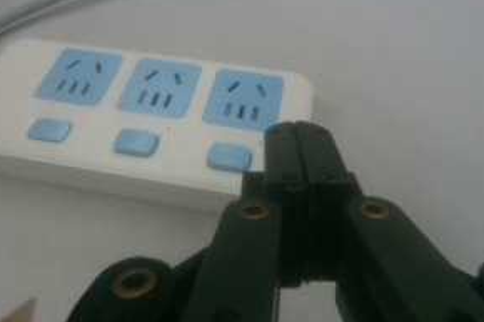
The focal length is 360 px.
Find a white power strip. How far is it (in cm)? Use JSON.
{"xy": [132, 124], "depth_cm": 16.5}
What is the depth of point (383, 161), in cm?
19.1
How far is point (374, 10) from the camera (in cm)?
25.6
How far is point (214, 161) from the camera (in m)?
0.153
